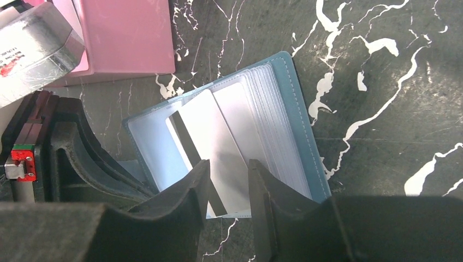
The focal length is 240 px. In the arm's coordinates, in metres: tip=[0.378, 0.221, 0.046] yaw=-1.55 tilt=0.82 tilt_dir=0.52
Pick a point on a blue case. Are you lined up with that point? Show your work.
Blue case: pixel (280, 60)
Where the gripper would land if lowered straight down: (240, 156)
Gap right in the image ≈ 0.024 m
Gap up in the image ≈ 0.064 m
Image right, in the arm's axes = (cos(yaw), sin(yaw)) = (cos(-1.55), sin(-1.55)) = (0.021, -1.000)
Image up, in the arm's axes = (-sin(yaw), cos(yaw)) = (1.000, 0.021)
Move = gap right · image right + gap up · image up = 0.024 · (0.021, -1.000) + 0.064 · (1.000, 0.021) = (0.065, -0.023) m
Goal = tip + move = (0.378, 0.221) + (0.065, -0.023) = (0.443, 0.198) m
Length of the move = √(0.065² + (-0.023)²) = 0.069 m
Lined up (within 0.02 m)? 0.069 ≥ 0.02, so no
